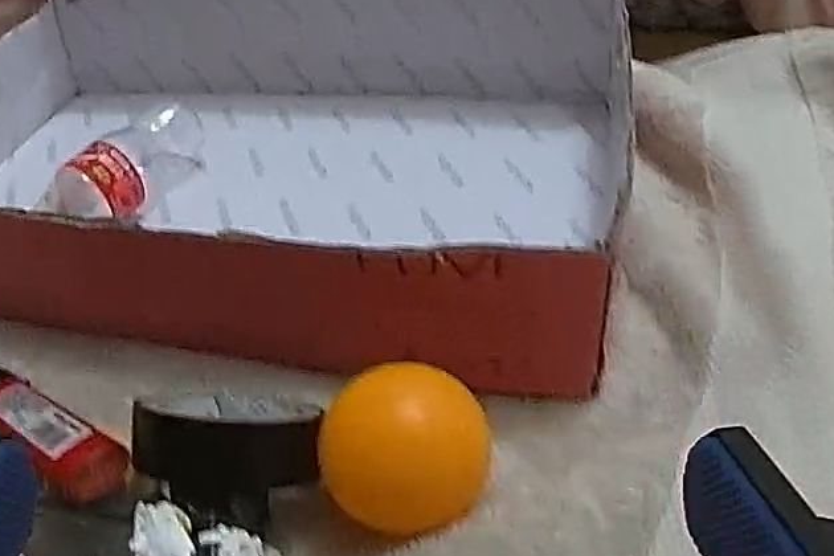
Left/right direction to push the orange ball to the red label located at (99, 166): left.
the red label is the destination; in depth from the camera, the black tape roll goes farther
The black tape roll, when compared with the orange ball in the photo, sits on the left.
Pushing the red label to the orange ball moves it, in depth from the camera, closer
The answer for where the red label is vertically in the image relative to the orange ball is up.
